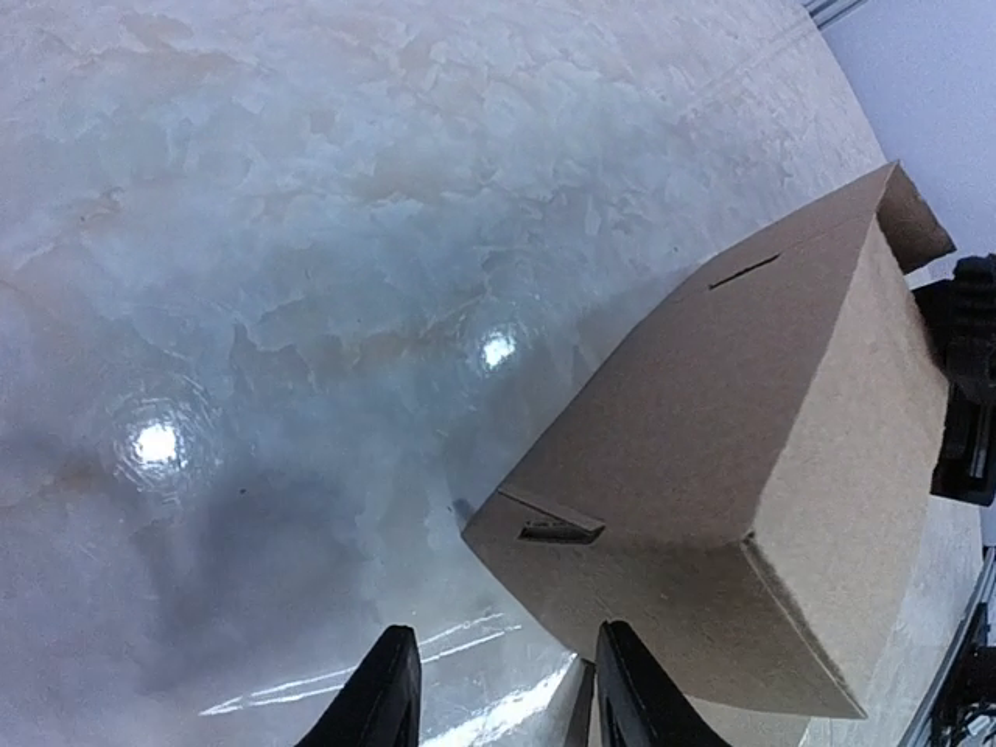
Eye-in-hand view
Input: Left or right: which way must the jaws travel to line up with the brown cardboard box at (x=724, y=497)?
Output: That's right.
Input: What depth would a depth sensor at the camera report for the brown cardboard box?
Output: That's 0.078 meters.
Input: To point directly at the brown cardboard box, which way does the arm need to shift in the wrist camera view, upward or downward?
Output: Up.
